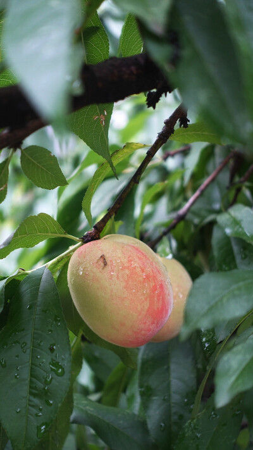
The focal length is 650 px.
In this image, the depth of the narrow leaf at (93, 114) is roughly 41 centimeters.
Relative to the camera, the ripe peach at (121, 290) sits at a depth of 40 centimeters.
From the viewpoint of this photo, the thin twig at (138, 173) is 43 centimeters away.
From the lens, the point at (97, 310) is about 40 centimeters away.
